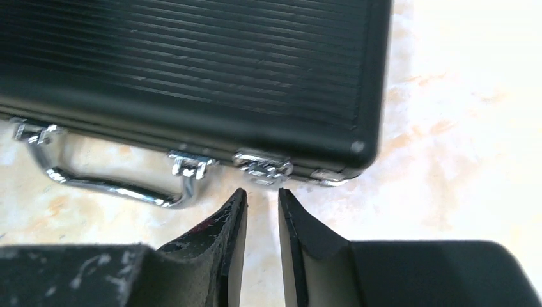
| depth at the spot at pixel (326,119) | 12cm |
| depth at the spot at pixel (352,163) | 12cm |
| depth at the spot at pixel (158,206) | 19cm |
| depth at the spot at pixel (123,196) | 19cm |
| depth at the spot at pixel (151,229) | 19cm |
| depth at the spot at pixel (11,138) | 20cm |
